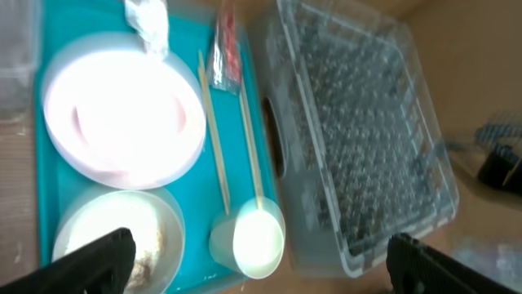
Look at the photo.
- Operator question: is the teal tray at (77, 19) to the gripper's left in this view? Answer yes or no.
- yes
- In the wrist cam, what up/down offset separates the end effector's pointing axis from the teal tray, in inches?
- Around 2.8 in up, I think.
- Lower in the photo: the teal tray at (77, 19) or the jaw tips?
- In the photo, the jaw tips appear lower than the teal tray at (77, 19).
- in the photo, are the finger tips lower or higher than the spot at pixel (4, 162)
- In the photo, the finger tips appear lower than the spot at pixel (4, 162).
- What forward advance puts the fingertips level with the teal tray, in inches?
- 12.2 in ahead.
